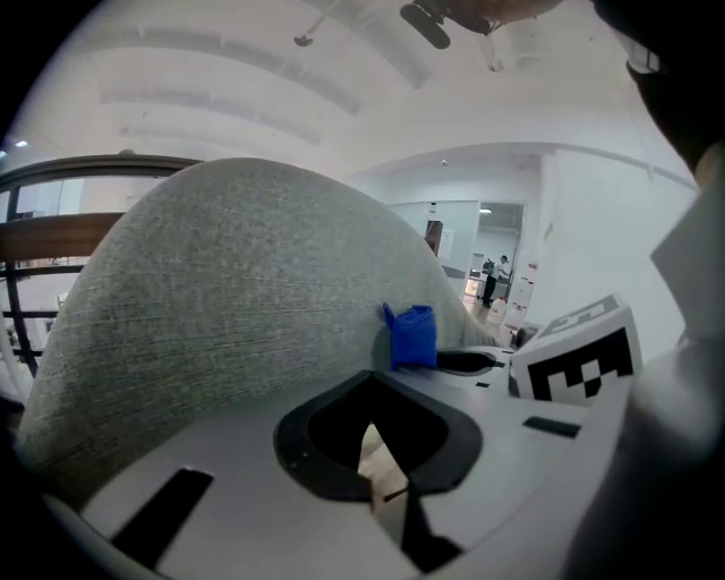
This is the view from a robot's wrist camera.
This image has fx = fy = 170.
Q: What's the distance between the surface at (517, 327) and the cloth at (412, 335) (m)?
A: 2.60
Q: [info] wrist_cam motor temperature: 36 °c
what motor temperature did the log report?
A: the log reported a motor temperature of 36 °c.
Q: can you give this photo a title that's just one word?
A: gripper
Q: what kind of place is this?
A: it's a bright indoor room with white walls and a doorway in the back.
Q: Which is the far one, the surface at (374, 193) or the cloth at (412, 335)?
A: surface at (374, 193)
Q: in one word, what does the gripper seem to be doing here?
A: reaching
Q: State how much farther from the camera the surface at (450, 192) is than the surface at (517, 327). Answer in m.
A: 1.46
